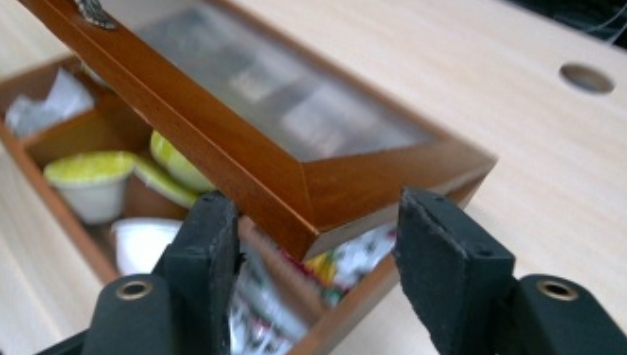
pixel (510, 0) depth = 184 cm
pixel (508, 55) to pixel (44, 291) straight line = 45 cm
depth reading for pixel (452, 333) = 7 cm
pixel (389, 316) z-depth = 24 cm
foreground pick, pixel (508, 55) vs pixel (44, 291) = Pixel (44, 291)
